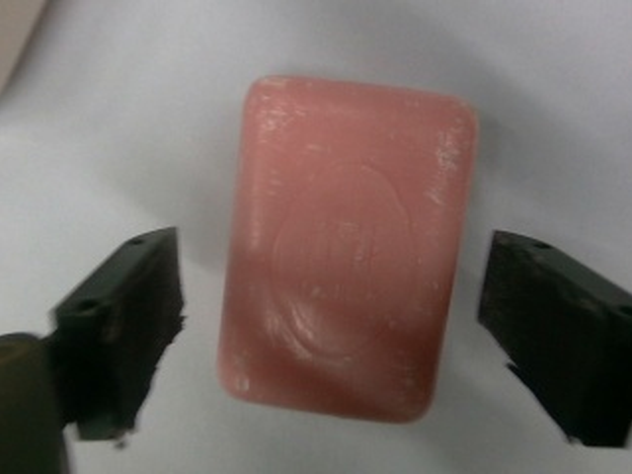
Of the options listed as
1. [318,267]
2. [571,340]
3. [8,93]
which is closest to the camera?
[571,340]

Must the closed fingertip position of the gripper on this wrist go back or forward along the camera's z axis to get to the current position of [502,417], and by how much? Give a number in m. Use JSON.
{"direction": "forward", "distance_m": 0.021}

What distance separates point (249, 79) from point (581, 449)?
0.484 ft

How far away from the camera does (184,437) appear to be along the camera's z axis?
0.132 metres

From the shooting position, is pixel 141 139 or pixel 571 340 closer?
pixel 571 340

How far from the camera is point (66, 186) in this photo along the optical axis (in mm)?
121

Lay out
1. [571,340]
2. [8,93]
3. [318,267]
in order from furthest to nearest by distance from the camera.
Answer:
1. [8,93]
2. [318,267]
3. [571,340]

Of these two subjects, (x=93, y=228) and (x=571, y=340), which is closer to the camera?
(x=571, y=340)

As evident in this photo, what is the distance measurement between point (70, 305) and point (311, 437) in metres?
0.095

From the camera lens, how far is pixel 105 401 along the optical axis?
64mm

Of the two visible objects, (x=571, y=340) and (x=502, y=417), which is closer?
(x=571, y=340)

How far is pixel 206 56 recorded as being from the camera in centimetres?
11.7

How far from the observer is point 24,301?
0.125 metres

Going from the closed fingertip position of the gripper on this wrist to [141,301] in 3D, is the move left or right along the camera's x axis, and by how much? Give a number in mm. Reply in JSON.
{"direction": "left", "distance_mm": 32}

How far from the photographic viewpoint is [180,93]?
11.8 cm

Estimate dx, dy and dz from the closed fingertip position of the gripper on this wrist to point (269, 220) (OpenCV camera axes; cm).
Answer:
(-1.2, -1.0, -1.8)

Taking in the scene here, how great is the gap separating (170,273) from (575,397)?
77mm

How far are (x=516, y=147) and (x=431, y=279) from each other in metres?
0.053

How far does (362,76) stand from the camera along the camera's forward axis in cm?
11.9

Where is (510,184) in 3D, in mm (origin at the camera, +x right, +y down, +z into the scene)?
(55, -15, 125)

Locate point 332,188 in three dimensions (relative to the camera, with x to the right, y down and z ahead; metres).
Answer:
(0.003, -0.010, 0.092)

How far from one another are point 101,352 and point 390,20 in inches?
4.24

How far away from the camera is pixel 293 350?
98 millimetres

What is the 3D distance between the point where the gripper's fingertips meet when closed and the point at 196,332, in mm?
46

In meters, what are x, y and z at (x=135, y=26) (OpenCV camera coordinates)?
(-0.050, -0.058, 0.115)

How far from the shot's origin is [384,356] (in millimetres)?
98

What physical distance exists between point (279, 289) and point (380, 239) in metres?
0.025
